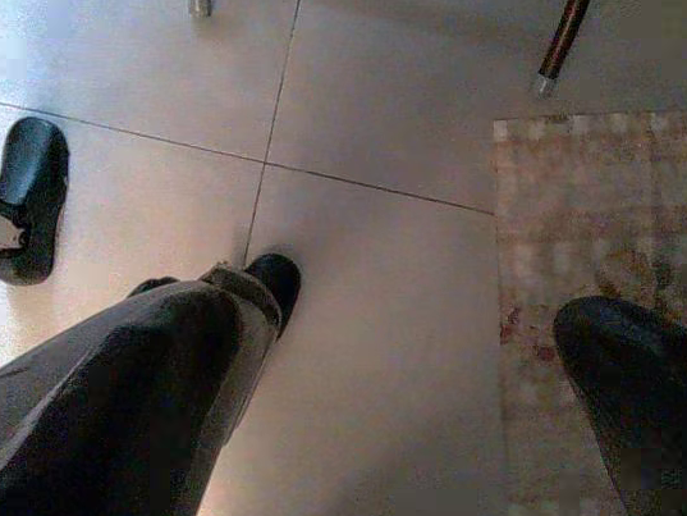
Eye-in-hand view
Estimate the camera's range to the rug near (x=637, y=200).
around 24.9 inches

the camera and the surface at (x=294, y=428) more than 49 inches apart?
no

Along the viewing direction, how far away is the surface at (x=662, y=245)?
around 25.1 inches

From the camera, how far is the surface at (x=554, y=78)?
around 23.3 inches

